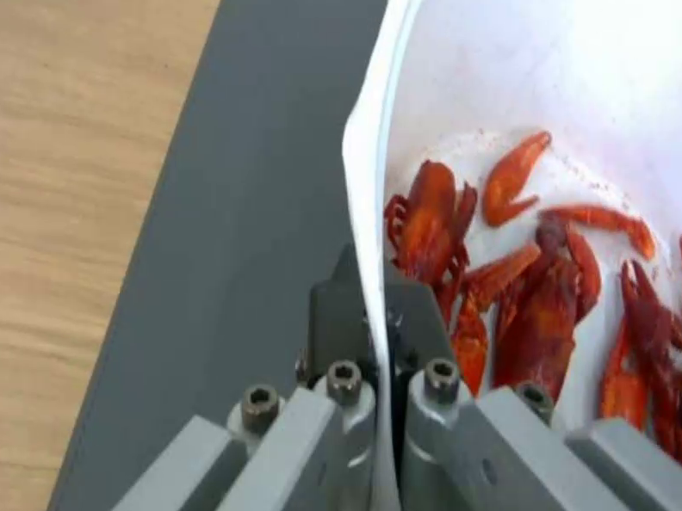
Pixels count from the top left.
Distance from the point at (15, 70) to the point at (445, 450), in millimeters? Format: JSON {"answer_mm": 287}
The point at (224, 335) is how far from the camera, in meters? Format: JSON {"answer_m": 0.195}
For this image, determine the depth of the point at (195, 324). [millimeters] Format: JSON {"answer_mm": 195}
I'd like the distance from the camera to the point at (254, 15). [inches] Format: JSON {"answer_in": 11.9}
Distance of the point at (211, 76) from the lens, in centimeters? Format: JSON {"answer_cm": 26.7}
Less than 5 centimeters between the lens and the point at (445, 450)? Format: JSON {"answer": false}
